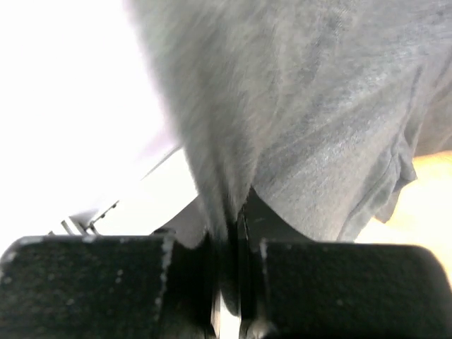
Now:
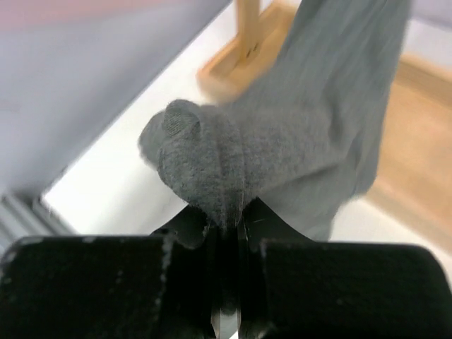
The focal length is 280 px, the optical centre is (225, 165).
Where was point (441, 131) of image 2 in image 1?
out of view
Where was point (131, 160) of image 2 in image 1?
[178, 199]
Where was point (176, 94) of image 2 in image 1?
hidden
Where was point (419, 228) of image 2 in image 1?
out of view
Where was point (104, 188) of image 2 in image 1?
[153, 223]
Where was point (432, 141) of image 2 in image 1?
out of view
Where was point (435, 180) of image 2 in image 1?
out of view
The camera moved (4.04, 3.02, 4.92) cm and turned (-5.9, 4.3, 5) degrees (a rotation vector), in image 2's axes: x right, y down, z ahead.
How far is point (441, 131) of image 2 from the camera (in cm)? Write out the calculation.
Match in image 1: out of view, so can't triangulate
Depth by eye ≈ 46.0 cm
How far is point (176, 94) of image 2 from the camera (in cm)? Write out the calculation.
Match in image 1: hidden, so can't triangulate
Depth by eye ≈ 58.0 cm
